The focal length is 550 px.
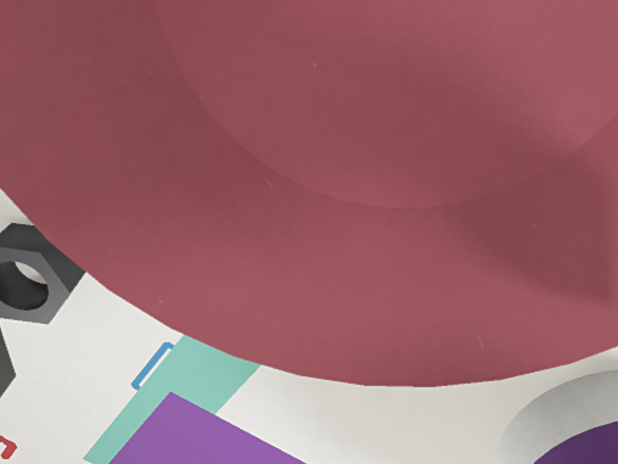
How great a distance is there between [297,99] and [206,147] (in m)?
0.02

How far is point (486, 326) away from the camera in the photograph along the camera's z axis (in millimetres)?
114

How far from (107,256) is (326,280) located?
4.3 cm

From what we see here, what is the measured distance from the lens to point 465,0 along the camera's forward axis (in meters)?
0.09

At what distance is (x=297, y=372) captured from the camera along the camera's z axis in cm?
11.8

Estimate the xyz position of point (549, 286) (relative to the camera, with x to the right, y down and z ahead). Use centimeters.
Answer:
(4.9, 1.1, 11.0)

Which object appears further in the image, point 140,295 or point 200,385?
point 200,385

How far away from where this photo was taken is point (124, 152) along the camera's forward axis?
10.3 cm

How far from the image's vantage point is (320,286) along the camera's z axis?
114 millimetres

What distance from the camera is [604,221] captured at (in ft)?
0.34

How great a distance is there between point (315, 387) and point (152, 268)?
0.192ft

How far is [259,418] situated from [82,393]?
0.05 meters

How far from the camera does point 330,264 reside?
0.11m

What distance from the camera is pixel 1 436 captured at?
0.16 metres

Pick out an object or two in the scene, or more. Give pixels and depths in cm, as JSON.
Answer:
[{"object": "plate", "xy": [349, 130], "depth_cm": 10.6}, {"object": "nut", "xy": [17, 286], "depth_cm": 12.8}]

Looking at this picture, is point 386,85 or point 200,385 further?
point 200,385

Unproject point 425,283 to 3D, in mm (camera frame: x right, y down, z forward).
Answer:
(24, 11, 114)
